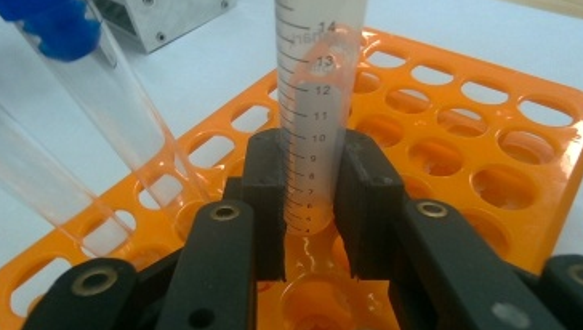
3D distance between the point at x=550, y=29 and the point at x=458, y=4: 7.0 centimetres
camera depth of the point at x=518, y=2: 32.8 centimetres
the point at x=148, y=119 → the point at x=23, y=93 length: 24.3 centimetres
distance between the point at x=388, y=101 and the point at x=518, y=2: 28.1 centimetres
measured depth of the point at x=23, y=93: 25.5 centimetres
